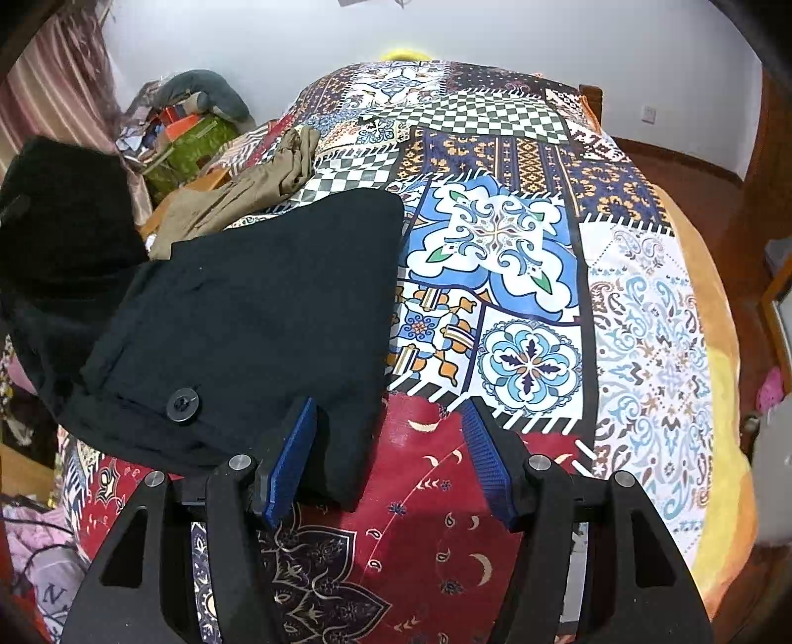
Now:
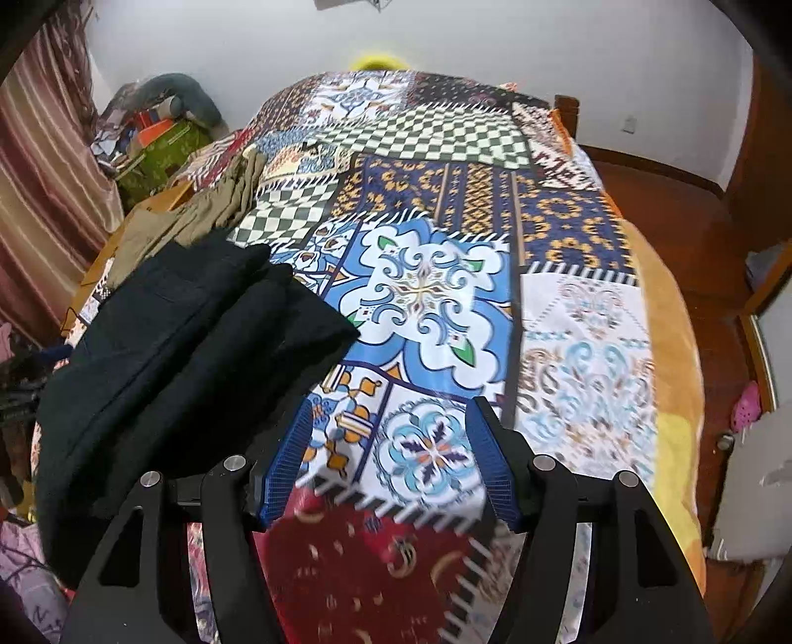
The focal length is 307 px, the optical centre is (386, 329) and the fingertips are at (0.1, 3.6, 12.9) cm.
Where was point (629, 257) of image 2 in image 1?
[664, 213]
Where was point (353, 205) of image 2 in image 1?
[417, 169]
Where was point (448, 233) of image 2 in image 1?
[510, 190]
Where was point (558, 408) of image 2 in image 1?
[628, 326]
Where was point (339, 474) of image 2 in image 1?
[451, 382]
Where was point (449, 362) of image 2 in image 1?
[531, 289]
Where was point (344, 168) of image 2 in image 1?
[404, 138]
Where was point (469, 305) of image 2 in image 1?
[540, 244]
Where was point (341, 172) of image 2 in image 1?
[401, 141]
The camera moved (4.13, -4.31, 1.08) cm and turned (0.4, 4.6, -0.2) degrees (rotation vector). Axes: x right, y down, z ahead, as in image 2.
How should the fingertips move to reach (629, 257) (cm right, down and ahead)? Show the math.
In image 1: (664, 213)
Lens distortion: too large to triangulate
Depth by eye ≈ 18.0 cm
Right of the camera ≈ 19.1 cm
Down from the camera ≈ -5.7 cm
Offset = (right, down, depth) - fingertips = (19.1, -5.7, 18.0) - (0.1, 3.6, 12.9) = (19.0, -9.3, 5.1) cm
If I closed now, would that point be between the fingertips? no
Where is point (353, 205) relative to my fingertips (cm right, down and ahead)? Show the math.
In image 1: (417, 169)
Lens distortion: too large to triangulate
Depth by eye ≈ 26.9 cm
Right of the camera ≈ -3.1 cm
Down from the camera ≈ -11.5 cm
Offset = (right, down, depth) - fingertips = (-3.1, -11.5, 26.9) - (0.1, 3.6, 12.9) = (-3.2, -15.1, 14.0) cm
If I closed now, would that point be between the fingertips? no
